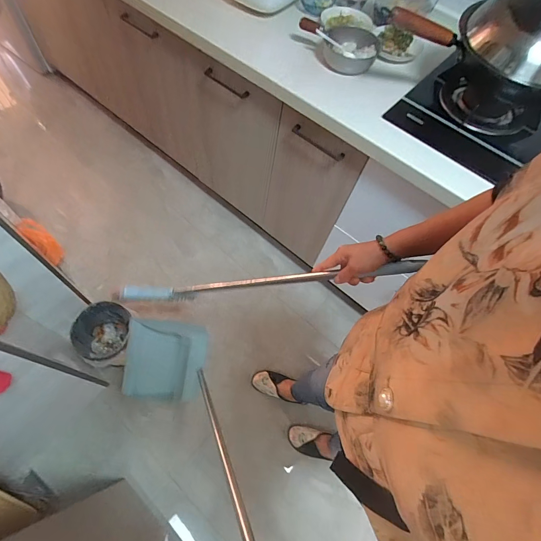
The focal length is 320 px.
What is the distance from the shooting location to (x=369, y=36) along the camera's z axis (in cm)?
91.8

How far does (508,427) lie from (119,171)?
199.1 centimetres

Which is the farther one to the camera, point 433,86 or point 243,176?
point 243,176

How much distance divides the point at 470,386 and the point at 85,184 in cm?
197.6

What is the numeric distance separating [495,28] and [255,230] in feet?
3.60

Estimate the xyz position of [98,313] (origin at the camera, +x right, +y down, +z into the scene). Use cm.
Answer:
(-64.8, 16.1, 114.0)

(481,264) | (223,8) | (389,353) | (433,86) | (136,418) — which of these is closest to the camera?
(481,264)

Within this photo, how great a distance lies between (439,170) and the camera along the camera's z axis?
0.78m

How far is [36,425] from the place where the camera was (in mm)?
997

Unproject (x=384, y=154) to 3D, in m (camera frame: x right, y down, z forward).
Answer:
(0.273, -0.281, 0.795)

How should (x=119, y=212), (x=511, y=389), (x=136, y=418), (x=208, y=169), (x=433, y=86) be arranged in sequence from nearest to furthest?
(x=511, y=389)
(x=433, y=86)
(x=136, y=418)
(x=208, y=169)
(x=119, y=212)

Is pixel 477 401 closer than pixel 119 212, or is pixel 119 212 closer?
pixel 477 401

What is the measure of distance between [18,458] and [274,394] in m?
0.92

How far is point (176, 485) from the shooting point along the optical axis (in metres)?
1.12

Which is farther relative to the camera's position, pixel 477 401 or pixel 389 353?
pixel 389 353

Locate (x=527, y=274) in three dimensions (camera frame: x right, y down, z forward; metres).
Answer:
(0.163, 0.003, 0.214)

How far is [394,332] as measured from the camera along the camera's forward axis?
0.995 ft

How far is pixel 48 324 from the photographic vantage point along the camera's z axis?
1138mm

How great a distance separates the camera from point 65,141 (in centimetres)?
198.4

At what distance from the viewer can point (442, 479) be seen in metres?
0.23

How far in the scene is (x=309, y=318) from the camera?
1452 millimetres

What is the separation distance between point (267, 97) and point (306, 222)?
1.831 ft

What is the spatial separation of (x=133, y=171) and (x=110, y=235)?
17.49 inches
